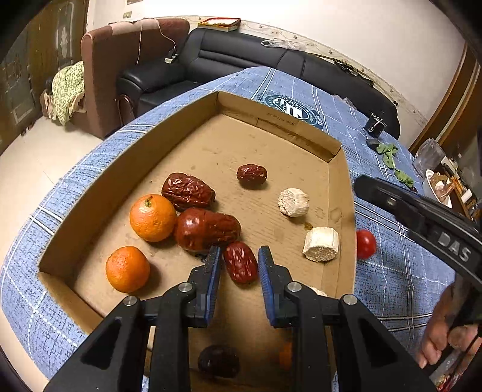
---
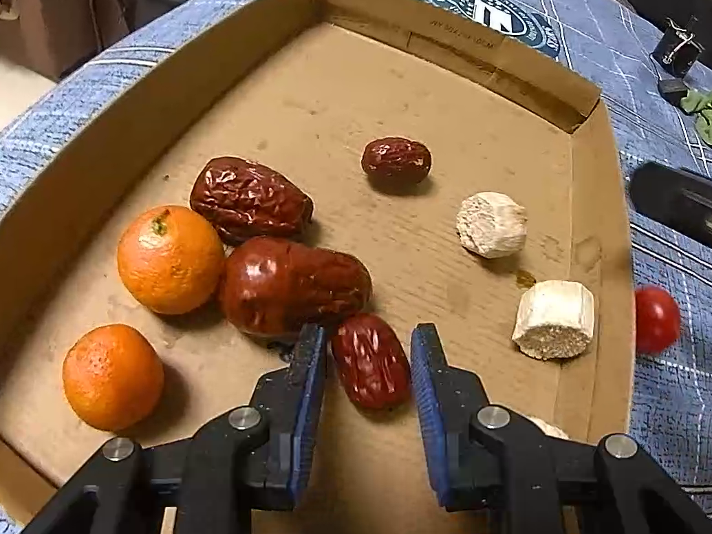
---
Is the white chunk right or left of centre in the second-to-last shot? right
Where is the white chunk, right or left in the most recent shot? right
